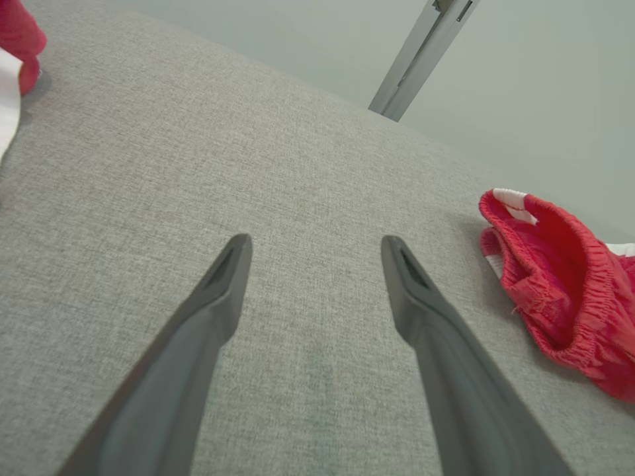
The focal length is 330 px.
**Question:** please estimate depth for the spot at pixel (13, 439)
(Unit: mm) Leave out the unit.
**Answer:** 91

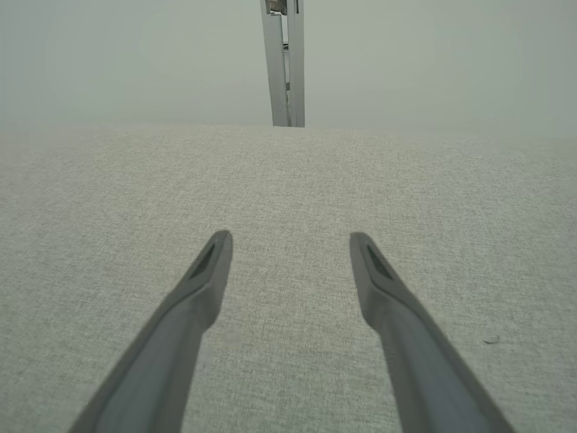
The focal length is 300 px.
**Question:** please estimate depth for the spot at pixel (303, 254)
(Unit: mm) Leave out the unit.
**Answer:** 206

